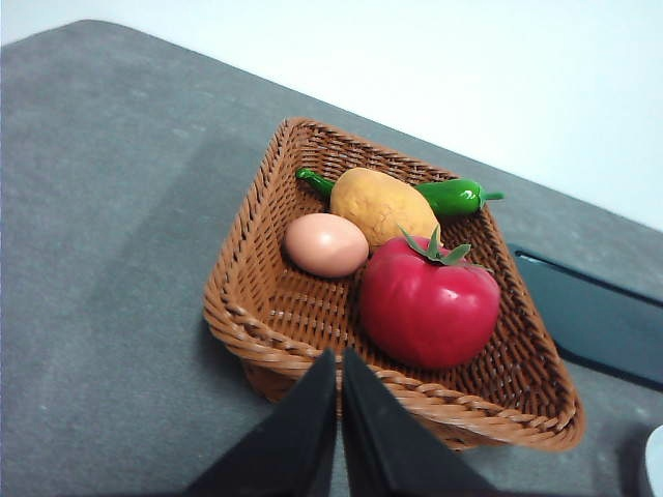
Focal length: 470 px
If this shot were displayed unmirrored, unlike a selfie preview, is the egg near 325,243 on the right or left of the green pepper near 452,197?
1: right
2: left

2

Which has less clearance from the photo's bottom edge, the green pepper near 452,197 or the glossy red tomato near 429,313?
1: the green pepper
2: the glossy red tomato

2

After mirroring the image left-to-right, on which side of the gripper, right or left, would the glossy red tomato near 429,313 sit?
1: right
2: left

2

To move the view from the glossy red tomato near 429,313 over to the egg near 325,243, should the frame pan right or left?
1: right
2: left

2

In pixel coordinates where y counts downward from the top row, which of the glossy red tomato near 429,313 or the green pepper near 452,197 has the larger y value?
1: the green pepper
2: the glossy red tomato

2

